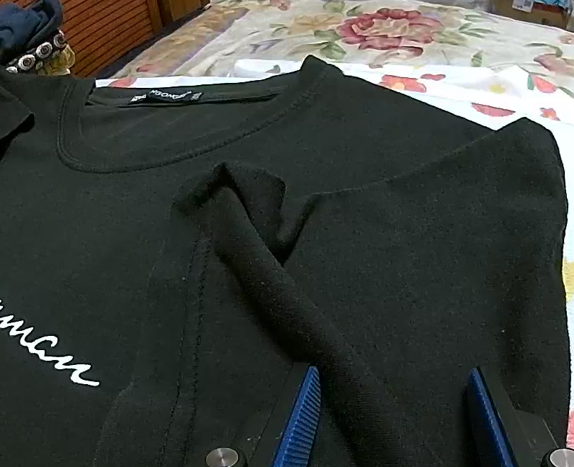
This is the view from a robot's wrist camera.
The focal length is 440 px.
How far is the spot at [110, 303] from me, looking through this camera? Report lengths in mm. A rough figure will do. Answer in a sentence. The spot at [110, 303] lies at roughly 171 mm from the camera.
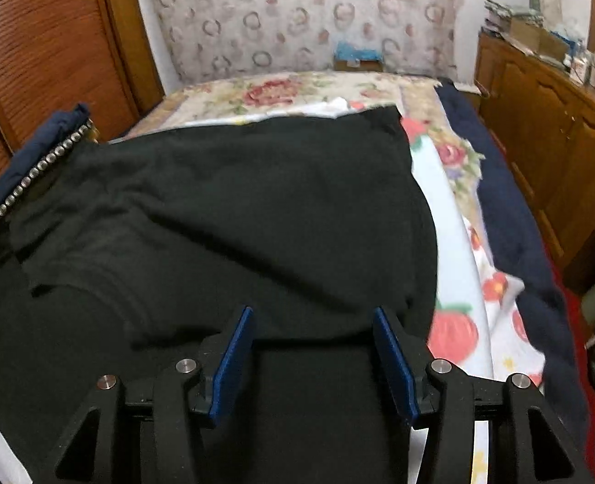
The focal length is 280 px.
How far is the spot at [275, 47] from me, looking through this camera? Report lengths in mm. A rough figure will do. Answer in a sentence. The spot at [275, 47] lies at roughly 1738 mm from the camera.
